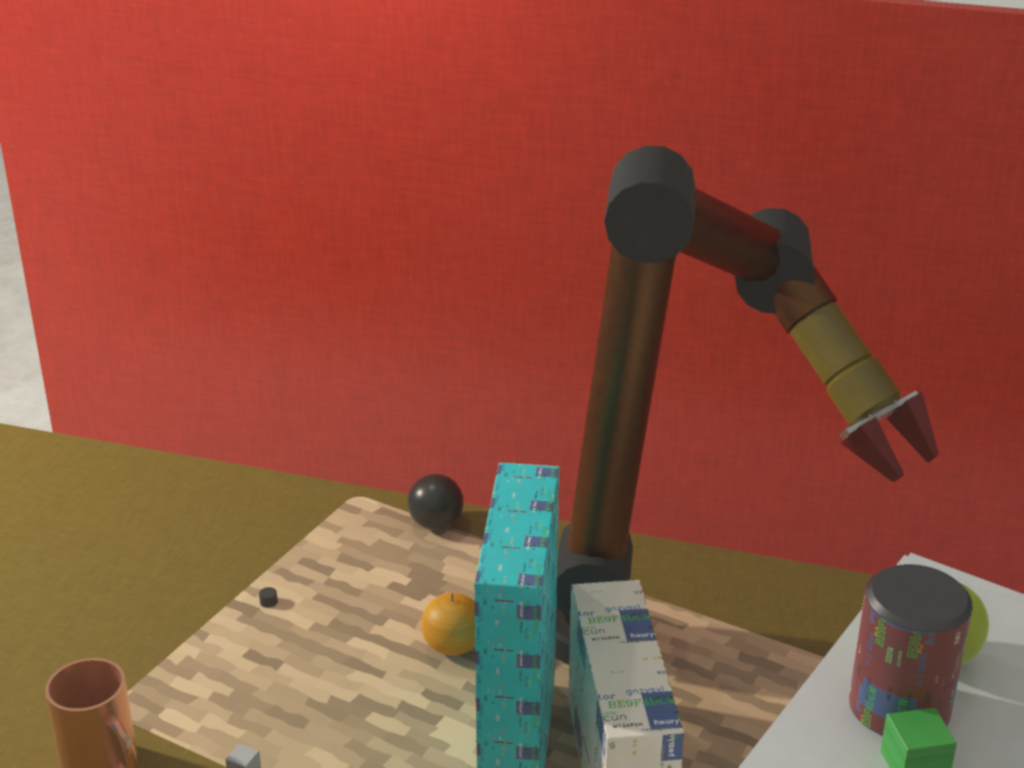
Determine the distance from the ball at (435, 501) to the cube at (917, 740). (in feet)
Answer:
approx 2.7 ft
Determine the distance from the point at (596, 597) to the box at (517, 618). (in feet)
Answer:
approx 0.6 ft
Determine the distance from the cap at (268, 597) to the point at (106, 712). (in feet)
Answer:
approx 1.0 ft
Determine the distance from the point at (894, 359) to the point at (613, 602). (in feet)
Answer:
approx 1.8 ft
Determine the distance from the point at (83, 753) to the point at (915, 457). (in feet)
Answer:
approx 3.4 ft
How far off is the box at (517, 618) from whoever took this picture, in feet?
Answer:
Depth: 4.3 ft.
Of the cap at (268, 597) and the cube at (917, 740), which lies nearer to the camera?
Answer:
That would be the cube.
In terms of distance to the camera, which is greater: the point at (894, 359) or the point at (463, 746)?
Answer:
The point at (894, 359), it's more distant.
